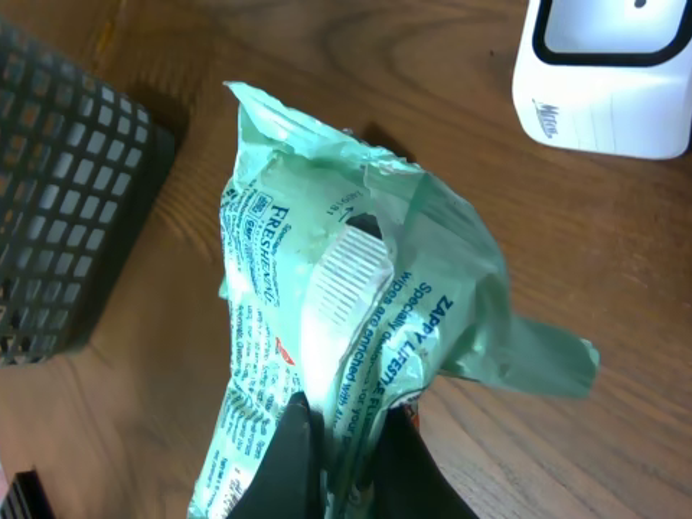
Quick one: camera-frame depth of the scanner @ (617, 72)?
23.2 cm.

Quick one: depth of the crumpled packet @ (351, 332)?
7.7 cm.

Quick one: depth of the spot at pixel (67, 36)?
74.9 cm.

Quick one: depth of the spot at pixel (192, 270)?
49.8 cm.

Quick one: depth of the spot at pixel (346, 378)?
7.7 cm.

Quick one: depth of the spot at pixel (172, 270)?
51.9 cm.

